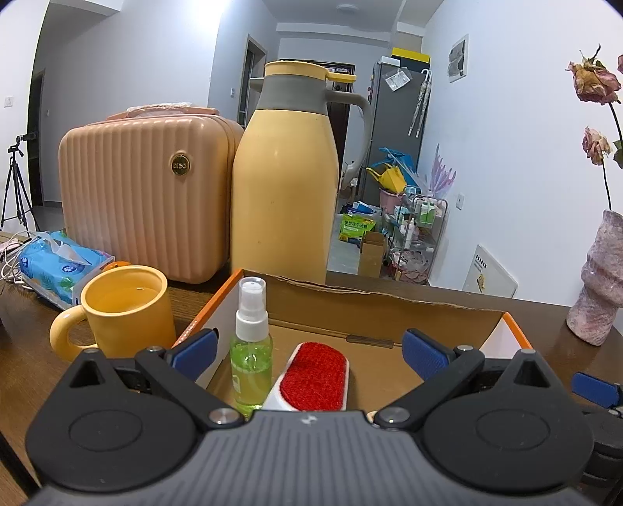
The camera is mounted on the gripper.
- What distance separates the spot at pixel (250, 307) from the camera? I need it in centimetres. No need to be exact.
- 18 centimetres
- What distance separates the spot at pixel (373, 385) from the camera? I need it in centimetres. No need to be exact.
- 27 centimetres
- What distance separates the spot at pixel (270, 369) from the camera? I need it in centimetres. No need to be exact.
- 21 centimetres
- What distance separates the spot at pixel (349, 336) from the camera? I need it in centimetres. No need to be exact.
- 33 centimetres
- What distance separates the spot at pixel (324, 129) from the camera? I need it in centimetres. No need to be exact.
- 33 centimetres
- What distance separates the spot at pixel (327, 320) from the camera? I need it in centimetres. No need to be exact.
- 33 centimetres
